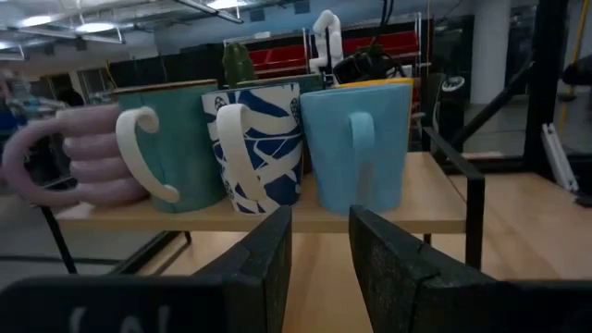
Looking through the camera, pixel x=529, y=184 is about 614 millimeters away.
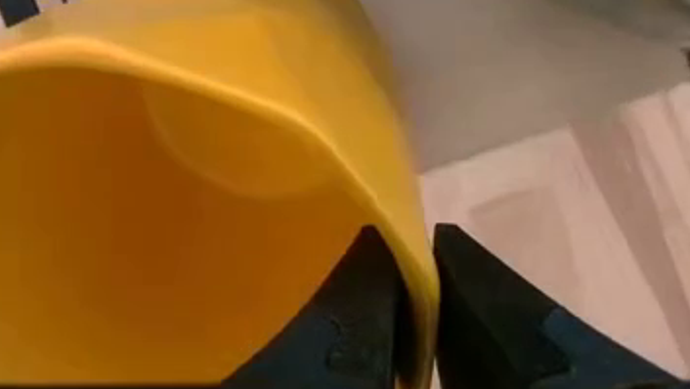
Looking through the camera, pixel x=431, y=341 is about 90 millimeters away.
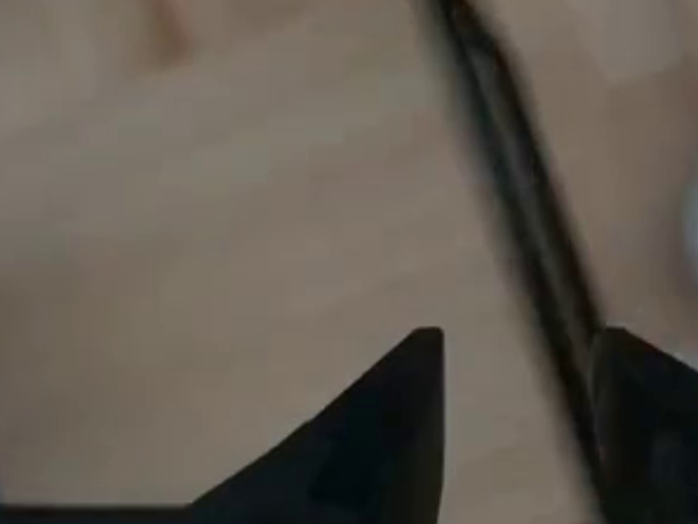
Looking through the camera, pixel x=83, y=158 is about 302 millimeters away.
